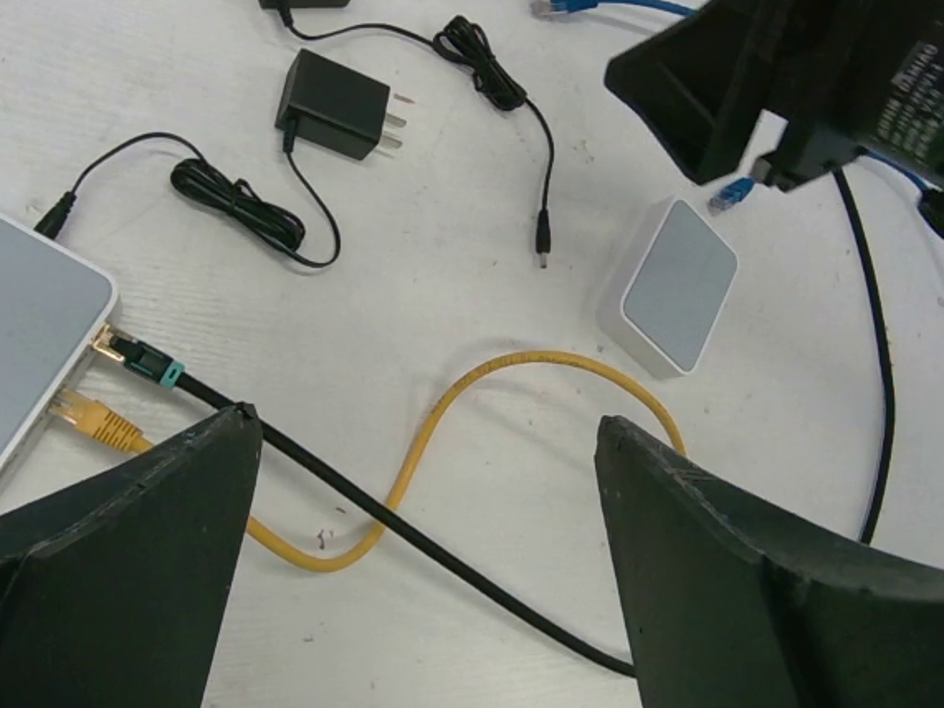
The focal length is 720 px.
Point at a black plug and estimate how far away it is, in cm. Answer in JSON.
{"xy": [333, 103], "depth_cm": 34.8}
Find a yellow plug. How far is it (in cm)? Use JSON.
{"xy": [95, 419], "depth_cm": 28.8}
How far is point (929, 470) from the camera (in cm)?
57.8
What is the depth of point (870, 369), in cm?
56.1
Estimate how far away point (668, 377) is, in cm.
44.8
